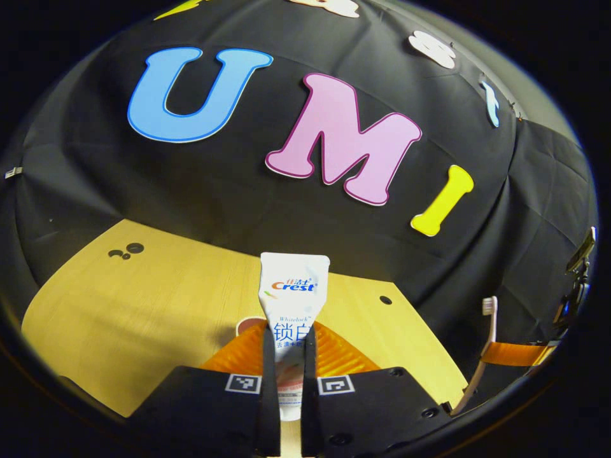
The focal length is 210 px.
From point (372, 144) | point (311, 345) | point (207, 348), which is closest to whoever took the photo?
point (311, 345)

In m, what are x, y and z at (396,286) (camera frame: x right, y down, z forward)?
(0.402, 0.280, 0.794)

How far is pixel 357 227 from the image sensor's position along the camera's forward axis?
22.84 inches

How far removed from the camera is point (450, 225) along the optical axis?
2.081ft

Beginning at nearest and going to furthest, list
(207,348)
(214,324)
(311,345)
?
(311,345)
(207,348)
(214,324)

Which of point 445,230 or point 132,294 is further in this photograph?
point 445,230

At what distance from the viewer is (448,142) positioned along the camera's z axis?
1.519 ft

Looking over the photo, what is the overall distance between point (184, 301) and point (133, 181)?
398 millimetres

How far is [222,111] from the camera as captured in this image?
13.66 inches

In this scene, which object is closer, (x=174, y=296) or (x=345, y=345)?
(x=345, y=345)

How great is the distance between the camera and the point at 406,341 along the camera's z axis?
47.3 centimetres

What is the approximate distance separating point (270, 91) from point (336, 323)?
65.7 cm

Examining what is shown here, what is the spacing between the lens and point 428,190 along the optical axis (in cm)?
54.5

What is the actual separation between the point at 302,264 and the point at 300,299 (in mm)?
28

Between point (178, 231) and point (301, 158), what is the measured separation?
0.440 metres

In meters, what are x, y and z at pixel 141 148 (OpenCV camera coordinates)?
(-0.404, -0.235, 0.348)

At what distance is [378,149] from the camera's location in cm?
45.5

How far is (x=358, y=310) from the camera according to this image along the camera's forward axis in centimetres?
56.2

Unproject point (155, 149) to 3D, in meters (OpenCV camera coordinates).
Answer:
(-0.360, -0.225, 0.363)

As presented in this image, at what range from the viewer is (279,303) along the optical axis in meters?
0.128

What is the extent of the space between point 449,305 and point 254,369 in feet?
3.484

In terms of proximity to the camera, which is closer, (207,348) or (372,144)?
(207,348)

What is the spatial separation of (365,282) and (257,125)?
26.74 inches
